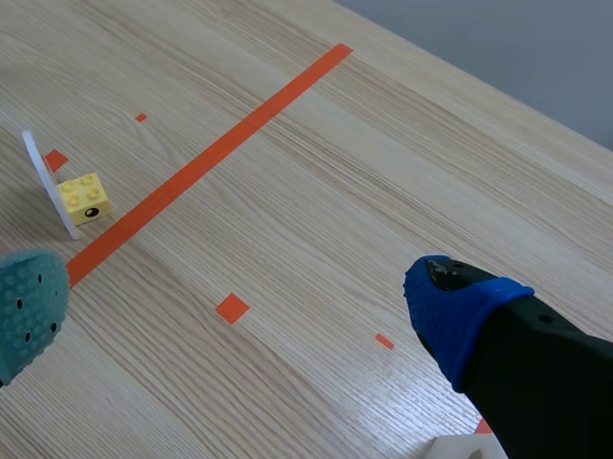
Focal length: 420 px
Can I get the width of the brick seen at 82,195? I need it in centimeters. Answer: Looks like 3.5 centimeters.
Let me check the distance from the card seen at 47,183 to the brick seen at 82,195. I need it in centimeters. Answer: The distance is about 2.7 centimeters.
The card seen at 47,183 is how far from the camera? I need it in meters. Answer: I'd say 0.319 meters.
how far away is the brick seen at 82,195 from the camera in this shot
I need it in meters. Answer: 0.338 meters from the camera.
